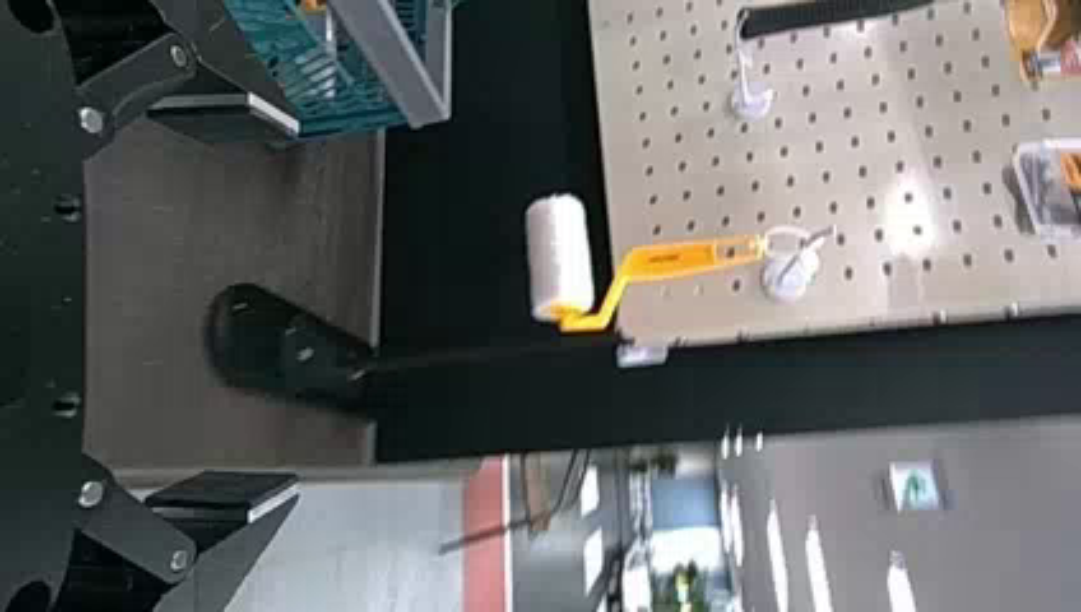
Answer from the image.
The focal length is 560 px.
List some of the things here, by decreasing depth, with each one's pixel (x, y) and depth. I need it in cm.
white suction hook: [748, 100]; 48.7 cm
beige pegboard: [898, 133]; 46.1 cm
teal plastic basket: [332, 87]; 44.0 cm
white suction hook: [789, 274]; 43.6 cm
yellow paint roller: [562, 286]; 36.9 cm

